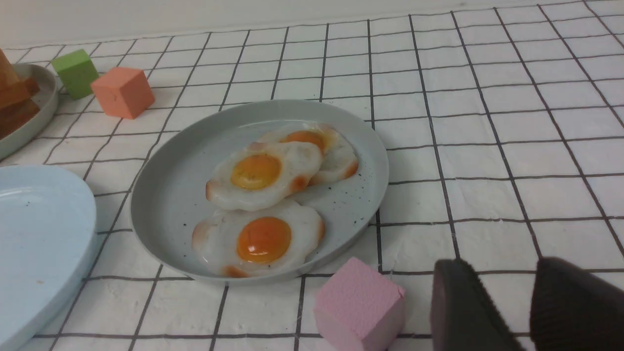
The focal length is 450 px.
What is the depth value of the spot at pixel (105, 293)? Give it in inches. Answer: Maybe 11.3 in.
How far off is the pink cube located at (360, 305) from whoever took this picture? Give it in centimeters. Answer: Close to 22.1 cm.
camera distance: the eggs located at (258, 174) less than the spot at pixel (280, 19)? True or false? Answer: true
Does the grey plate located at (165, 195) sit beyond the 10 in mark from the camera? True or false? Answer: true
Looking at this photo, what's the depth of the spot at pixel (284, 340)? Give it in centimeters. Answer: The camera is 24.8 cm from the spot at pixel (284, 340).
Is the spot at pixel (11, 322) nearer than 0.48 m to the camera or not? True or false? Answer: true
